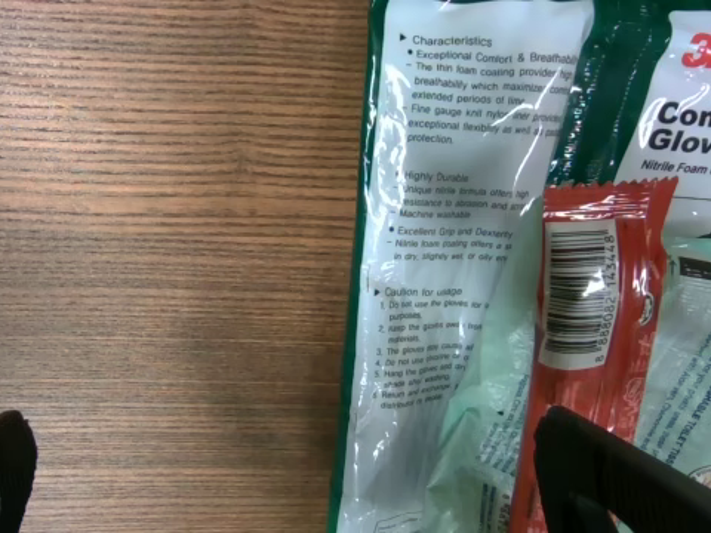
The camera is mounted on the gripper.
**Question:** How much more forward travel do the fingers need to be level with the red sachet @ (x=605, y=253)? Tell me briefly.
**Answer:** Looking down the gripper's axis, the fingertips are behind the red sachet @ (x=605, y=253) by 0.7 in.

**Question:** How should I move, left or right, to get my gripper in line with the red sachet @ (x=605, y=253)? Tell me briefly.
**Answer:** The red sachet @ (x=605, y=253) is positioned to the gripper's right.

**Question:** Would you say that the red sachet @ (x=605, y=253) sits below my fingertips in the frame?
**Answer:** No.

